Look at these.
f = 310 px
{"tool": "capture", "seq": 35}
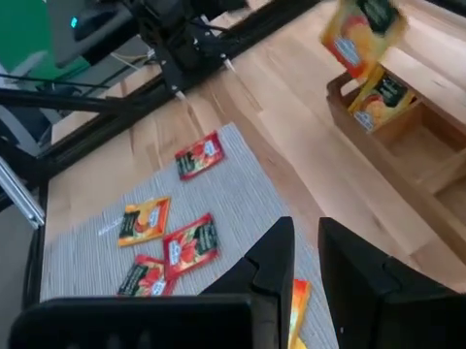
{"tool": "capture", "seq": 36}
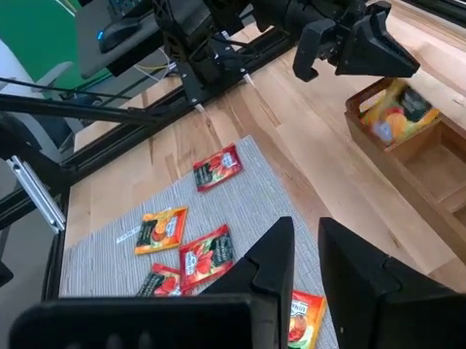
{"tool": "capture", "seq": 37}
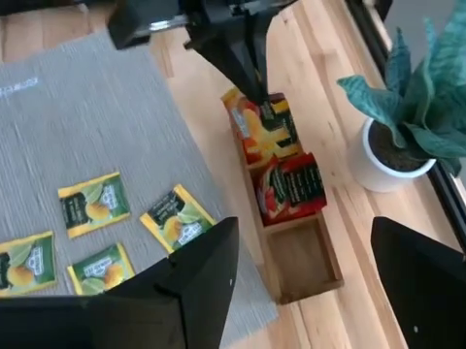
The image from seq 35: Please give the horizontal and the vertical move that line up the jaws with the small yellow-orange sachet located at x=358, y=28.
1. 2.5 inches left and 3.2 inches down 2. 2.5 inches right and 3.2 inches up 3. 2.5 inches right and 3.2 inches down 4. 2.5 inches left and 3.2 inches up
2.
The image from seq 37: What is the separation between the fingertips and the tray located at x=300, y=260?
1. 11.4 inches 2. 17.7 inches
1.
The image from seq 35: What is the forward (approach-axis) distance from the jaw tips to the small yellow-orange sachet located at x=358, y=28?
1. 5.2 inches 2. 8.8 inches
2.
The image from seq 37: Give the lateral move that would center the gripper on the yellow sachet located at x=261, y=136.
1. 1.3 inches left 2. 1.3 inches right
1.
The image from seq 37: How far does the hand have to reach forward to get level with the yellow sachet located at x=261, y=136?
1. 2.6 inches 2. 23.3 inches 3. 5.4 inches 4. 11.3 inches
4.
